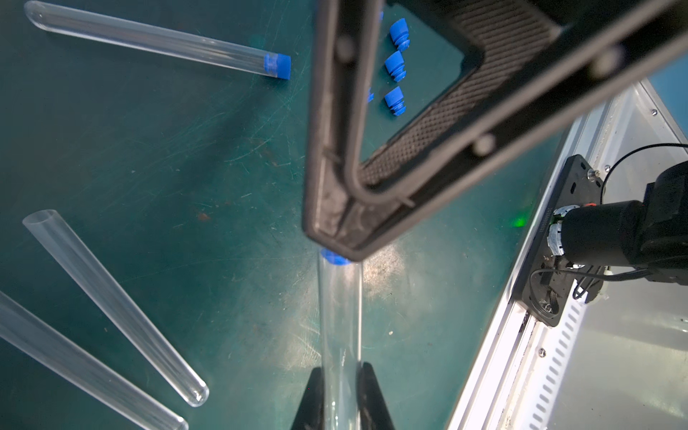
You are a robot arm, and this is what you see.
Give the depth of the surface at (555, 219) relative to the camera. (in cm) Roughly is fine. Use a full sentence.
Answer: The surface at (555, 219) appears at a camera distance of 29 cm.
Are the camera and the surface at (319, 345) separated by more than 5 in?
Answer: Yes.
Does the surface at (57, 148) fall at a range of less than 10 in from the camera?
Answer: Yes.
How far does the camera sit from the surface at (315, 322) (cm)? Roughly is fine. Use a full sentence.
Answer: The distance between the lens and the surface at (315, 322) is 20 cm.
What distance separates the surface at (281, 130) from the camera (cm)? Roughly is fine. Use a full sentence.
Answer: The surface at (281, 130) has a depth from the camera of 20 cm.
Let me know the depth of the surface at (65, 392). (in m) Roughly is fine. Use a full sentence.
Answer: Looking through the camera, the surface at (65, 392) is about 0.15 m away.
